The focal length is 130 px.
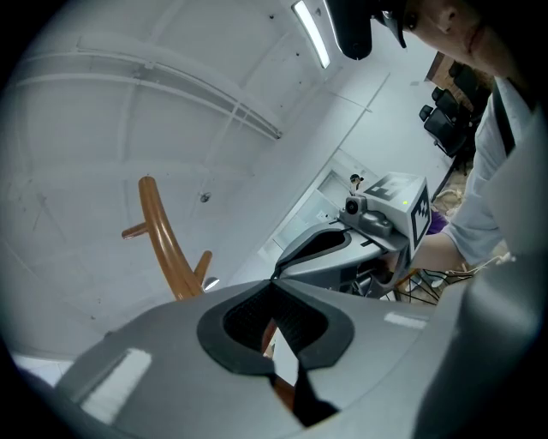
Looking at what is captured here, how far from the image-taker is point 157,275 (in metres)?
2.705

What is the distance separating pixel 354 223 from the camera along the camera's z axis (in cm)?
13.3

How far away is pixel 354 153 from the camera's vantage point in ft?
7.254

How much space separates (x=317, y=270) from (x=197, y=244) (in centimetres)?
414.0

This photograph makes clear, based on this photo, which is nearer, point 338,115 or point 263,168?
point 338,115

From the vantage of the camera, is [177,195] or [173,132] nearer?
[173,132]

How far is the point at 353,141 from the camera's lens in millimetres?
2163

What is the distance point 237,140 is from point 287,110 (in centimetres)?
133.9

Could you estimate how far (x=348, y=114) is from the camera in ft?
6.540

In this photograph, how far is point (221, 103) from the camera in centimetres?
144.4

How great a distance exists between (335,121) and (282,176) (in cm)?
164.1

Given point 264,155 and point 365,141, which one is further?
point 264,155

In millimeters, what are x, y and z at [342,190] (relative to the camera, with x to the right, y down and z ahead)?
(2418, -942, 4092)

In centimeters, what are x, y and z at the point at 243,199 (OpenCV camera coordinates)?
(-75.8, -51.2, 345.4)

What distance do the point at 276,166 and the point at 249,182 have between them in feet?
2.682

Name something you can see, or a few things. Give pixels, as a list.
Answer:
- rack (166, 248)

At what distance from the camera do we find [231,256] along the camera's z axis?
4111 mm

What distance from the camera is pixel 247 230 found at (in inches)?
142.23
